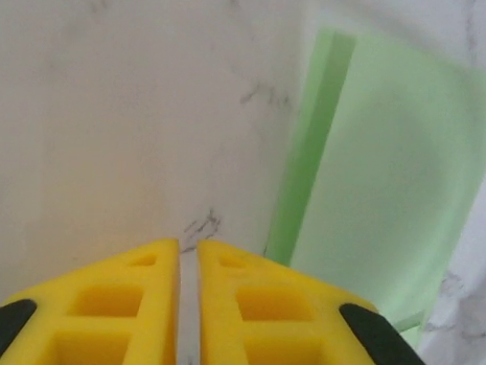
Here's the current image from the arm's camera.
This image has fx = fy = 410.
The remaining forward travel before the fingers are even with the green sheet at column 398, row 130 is 0.049 m.
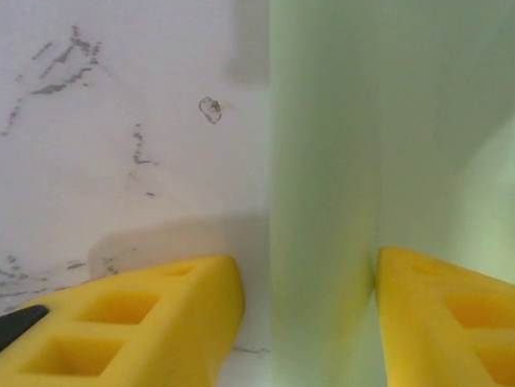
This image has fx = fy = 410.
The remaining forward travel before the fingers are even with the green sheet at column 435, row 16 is 0.025 m.
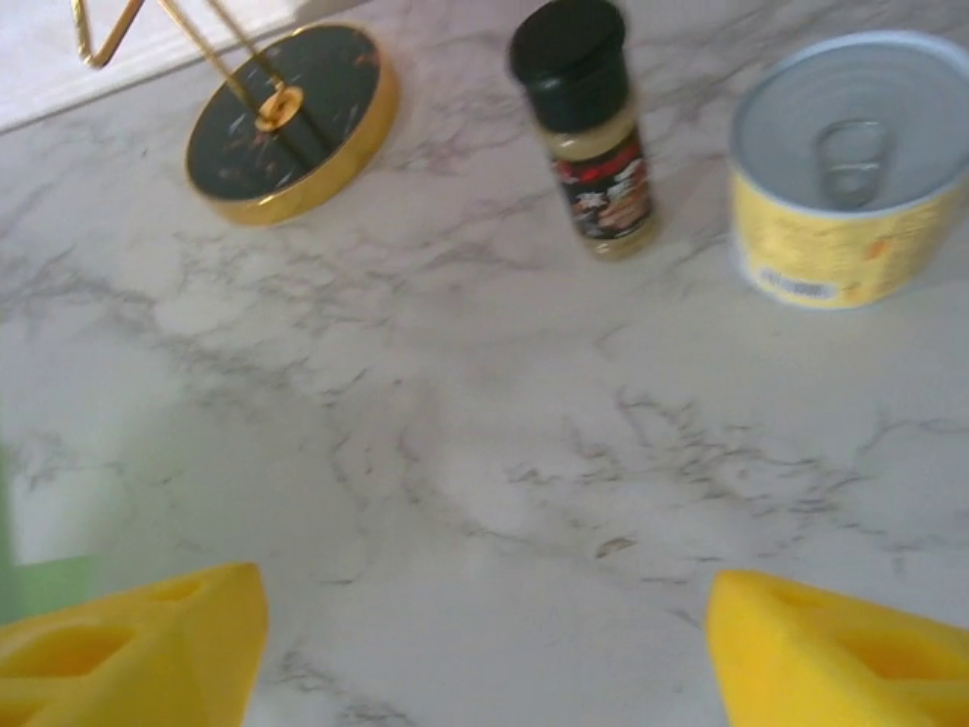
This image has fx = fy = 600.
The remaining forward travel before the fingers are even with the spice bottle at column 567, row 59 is 0.143 m.
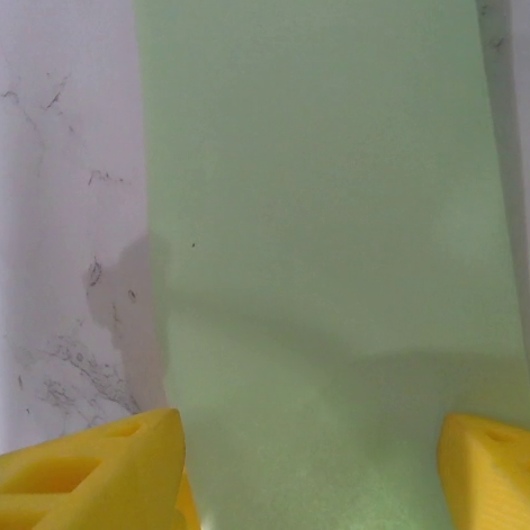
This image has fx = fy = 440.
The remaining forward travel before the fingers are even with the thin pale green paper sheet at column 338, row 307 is 0.021 m.
